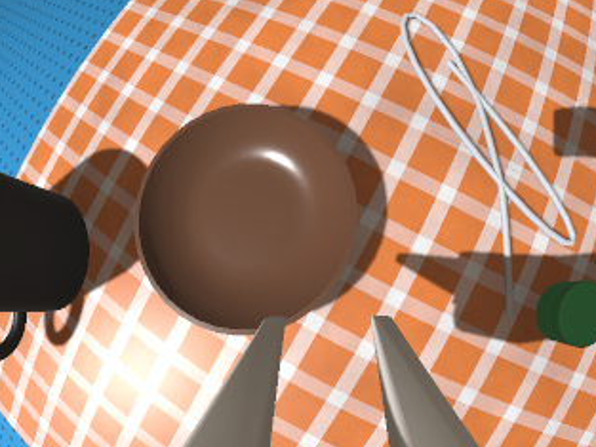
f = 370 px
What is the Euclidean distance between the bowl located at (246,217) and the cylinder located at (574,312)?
0.18 m

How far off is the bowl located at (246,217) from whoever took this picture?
0.20 m

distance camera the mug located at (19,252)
0.16 m

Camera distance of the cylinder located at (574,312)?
0.14 m

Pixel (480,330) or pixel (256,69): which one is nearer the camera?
Pixel (480,330)

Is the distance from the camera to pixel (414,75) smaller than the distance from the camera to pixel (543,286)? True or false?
False

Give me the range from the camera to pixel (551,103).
0.18 m

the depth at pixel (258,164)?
0.20 m

